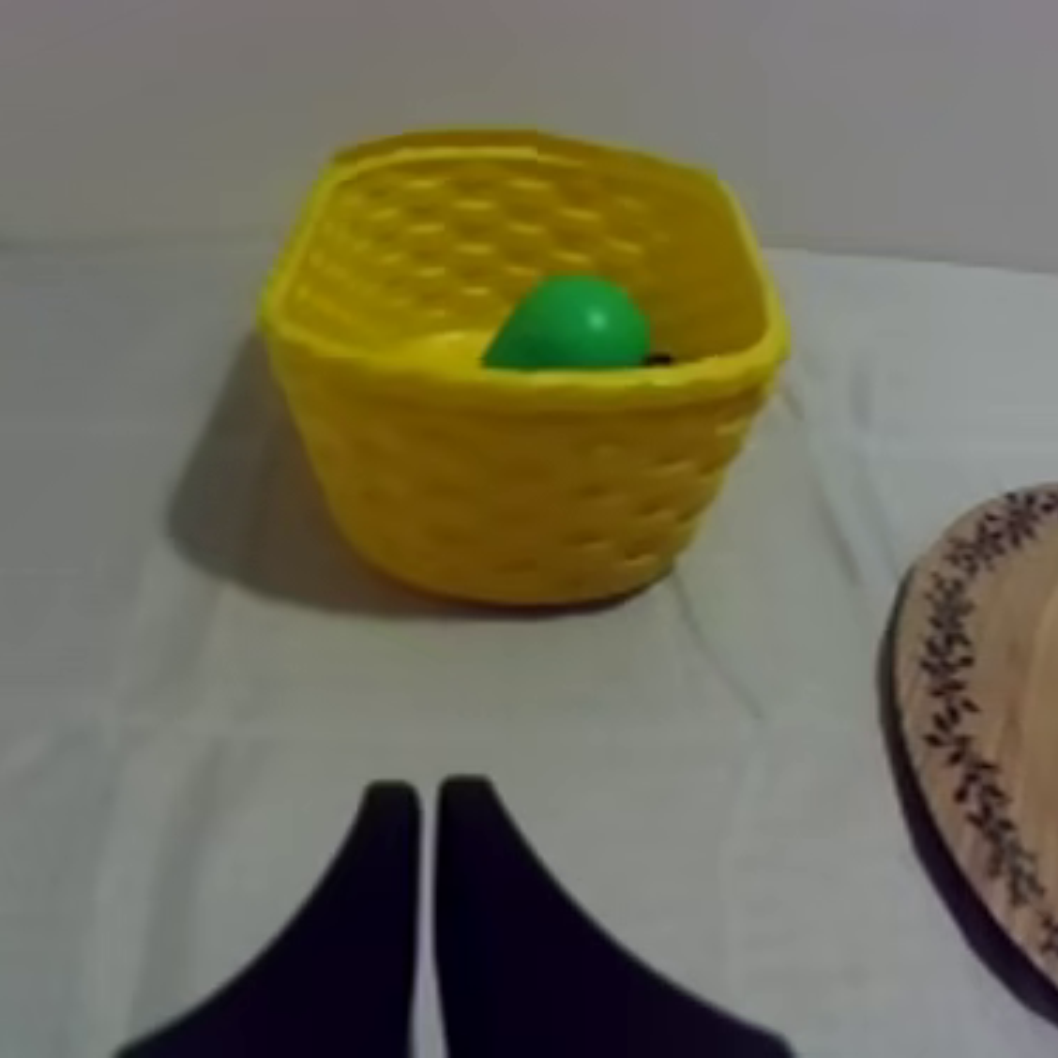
Input: What's the depth of the basket at <527, 462> in this frame, in meters?
Output: 0.36 metres
Input: Give your best guess for how wide the basket at <527, 462> is. I need it in meters.
Output: 0.18 metres
